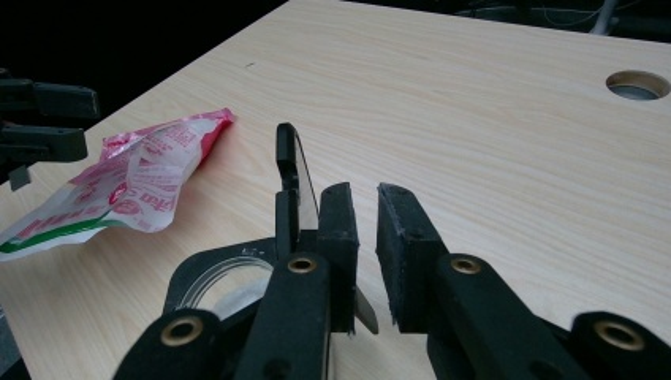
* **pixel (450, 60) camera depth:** 414 mm
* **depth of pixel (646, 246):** 231 mm
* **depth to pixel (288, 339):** 53 mm
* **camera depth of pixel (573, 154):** 291 mm
